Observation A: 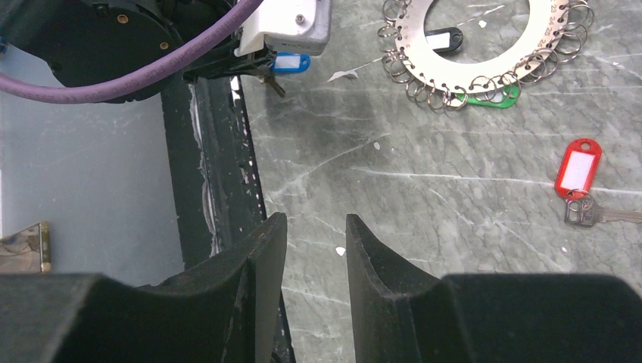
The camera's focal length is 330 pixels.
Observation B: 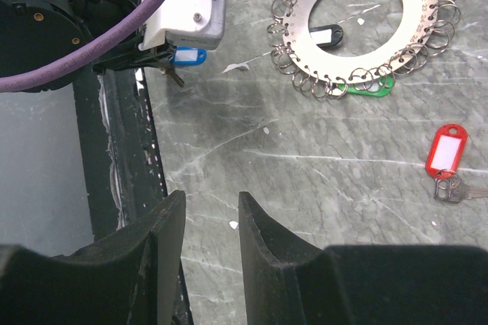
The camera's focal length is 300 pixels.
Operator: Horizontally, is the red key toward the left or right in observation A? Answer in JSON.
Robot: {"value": "right"}
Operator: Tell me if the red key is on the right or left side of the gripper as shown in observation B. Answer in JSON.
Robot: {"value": "right"}
